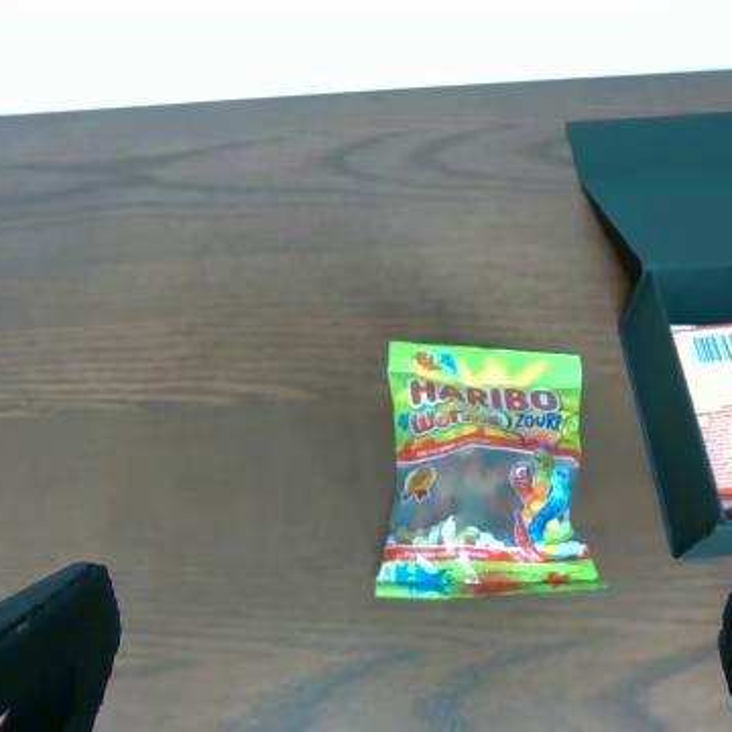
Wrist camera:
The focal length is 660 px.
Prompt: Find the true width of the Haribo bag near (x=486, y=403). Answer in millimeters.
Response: Roughly 124 mm

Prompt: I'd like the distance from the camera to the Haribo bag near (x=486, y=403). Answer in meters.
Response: Roughly 0.462 m

